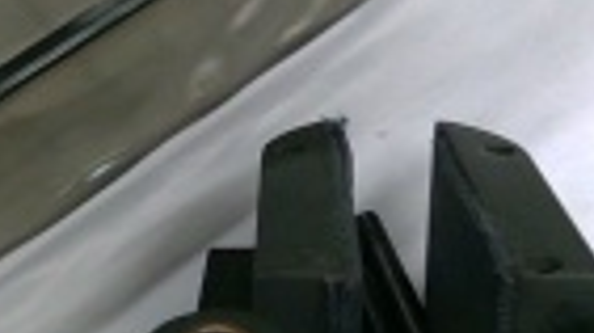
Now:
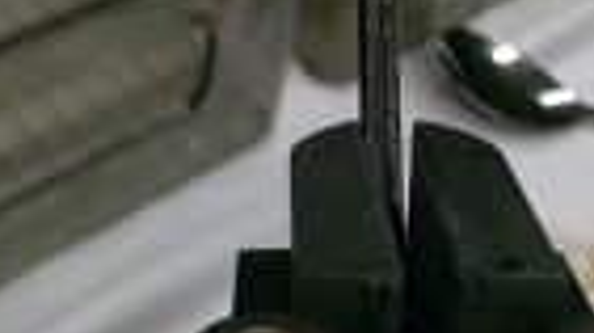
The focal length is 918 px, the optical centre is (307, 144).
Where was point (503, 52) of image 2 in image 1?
out of view
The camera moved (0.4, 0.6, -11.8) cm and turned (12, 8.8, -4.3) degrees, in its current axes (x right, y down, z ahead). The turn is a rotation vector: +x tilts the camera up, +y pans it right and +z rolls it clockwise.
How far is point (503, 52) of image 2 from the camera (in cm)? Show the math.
In image 1: out of view, so can't triangulate
Estimated depth ≈ 27.8 cm
